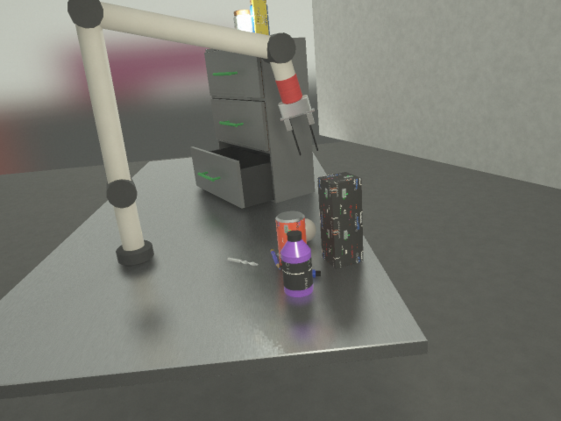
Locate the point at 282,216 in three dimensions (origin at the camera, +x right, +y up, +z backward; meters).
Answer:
(0.005, -0.013, -0.954)

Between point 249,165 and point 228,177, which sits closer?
point 228,177

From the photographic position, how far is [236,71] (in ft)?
4.611

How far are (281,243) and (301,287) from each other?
0.448ft

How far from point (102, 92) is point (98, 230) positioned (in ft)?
1.758

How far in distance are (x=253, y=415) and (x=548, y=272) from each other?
1.596 meters

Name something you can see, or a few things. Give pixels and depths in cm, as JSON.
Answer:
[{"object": "box", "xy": [341, 218], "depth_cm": 92.1}, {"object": "bottle", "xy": [296, 266], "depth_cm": 83.2}]

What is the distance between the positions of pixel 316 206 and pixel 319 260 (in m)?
0.386

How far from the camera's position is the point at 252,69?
4.322 ft

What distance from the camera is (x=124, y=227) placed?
1.044 m

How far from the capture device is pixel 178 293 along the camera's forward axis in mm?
913

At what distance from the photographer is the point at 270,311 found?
815mm

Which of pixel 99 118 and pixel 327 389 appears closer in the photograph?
pixel 99 118

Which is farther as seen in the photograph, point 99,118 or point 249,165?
point 249,165

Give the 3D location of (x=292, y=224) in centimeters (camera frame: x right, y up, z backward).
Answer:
(2.6, -3.2, -92.6)

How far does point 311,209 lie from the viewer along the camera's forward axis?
1341 mm

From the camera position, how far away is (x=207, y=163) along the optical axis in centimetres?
152.9

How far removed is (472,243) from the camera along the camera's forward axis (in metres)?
2.437
